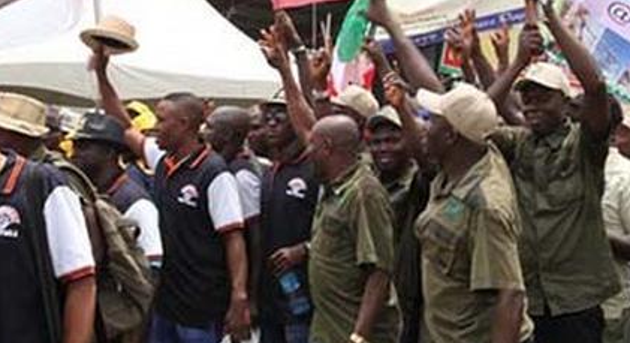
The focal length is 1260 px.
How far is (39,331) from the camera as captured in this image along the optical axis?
3990 millimetres

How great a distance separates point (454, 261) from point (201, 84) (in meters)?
7.96

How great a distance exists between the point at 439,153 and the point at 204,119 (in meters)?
2.25

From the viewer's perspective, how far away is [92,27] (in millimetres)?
7076

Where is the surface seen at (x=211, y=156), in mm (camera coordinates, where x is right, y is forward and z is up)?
(-539, 6658, 78)

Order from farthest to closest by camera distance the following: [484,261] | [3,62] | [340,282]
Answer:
[3,62] → [340,282] → [484,261]

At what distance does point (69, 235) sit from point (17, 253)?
0.55ft

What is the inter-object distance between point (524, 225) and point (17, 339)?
230 cm

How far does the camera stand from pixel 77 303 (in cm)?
400

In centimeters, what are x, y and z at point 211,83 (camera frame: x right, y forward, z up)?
(-101, 1254, 87)

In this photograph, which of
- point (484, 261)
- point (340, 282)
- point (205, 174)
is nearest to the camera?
point (484, 261)

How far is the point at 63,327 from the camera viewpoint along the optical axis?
4.02 m

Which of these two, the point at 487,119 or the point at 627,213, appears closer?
the point at 487,119

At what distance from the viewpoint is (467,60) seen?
20.5 feet

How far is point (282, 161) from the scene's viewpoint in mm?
6742

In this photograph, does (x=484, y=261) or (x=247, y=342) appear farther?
(x=247, y=342)

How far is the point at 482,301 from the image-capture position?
480cm

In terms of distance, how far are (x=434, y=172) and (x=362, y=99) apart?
106cm

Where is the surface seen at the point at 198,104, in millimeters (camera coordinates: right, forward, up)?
(-614, 6719, 355)

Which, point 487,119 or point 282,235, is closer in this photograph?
point 487,119

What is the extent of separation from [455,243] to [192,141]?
227 centimetres

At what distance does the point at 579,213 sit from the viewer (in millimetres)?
5259

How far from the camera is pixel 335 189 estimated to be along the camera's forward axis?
5.59m
